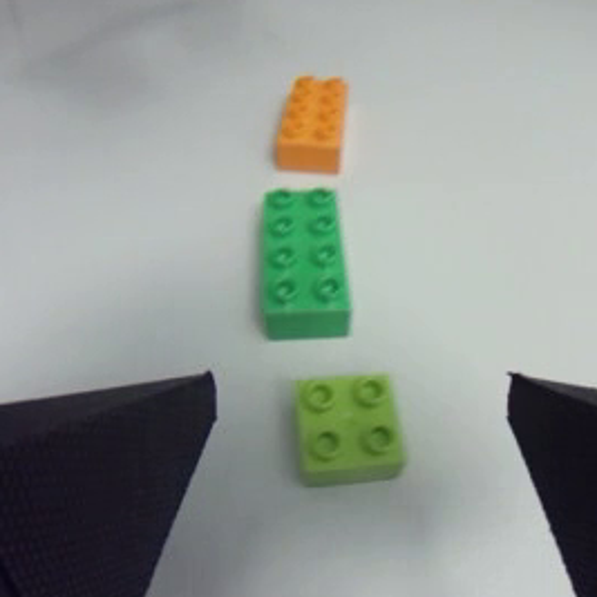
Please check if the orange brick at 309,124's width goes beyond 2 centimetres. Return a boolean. True
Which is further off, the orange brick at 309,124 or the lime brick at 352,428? The orange brick.
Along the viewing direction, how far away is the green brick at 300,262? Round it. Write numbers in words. Nineteen centimetres.
